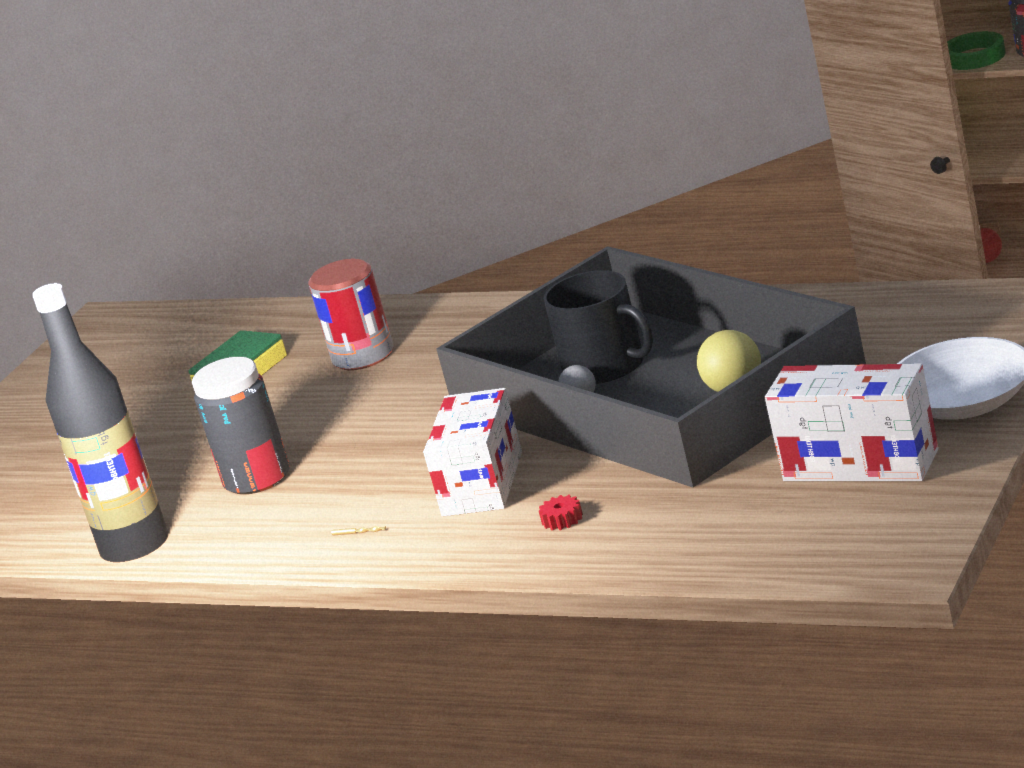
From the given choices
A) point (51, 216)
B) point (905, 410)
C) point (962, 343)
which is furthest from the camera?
point (51, 216)

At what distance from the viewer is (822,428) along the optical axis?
2667mm

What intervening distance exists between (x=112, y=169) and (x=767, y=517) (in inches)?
110.52

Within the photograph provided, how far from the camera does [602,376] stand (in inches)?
117.62

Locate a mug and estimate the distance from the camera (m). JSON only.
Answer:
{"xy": [597, 324], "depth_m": 2.960}

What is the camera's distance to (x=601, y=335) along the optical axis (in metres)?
2.967

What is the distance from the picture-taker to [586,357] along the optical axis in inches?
117.29

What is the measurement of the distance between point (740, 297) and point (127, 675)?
1.807m

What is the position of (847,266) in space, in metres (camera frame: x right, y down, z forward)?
(0.627, -0.219, 5.175)

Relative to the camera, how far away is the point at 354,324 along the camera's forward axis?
3.144m

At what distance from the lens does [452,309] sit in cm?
326.0

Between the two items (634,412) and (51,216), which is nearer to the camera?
(634,412)

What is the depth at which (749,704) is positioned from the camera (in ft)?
13.033

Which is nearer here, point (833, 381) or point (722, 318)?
point (833, 381)

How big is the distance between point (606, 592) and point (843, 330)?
426 millimetres

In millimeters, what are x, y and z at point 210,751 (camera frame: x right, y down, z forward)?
(-457, 557, 4200)

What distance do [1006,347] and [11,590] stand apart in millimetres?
1069

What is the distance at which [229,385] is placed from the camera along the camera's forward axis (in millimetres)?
2901
